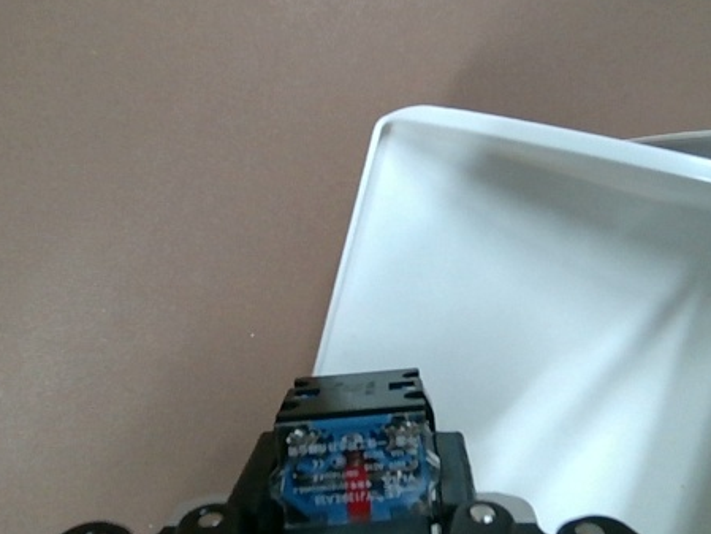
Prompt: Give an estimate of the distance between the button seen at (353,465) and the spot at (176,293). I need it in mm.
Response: 142 mm

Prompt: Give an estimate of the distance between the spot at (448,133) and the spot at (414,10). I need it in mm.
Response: 113 mm

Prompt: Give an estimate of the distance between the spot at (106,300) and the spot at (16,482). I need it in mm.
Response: 85 mm

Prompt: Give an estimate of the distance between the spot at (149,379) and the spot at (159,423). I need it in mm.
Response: 19 mm

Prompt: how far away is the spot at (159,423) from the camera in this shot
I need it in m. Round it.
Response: 0.26 m

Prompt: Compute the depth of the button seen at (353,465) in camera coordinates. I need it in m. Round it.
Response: 0.13 m

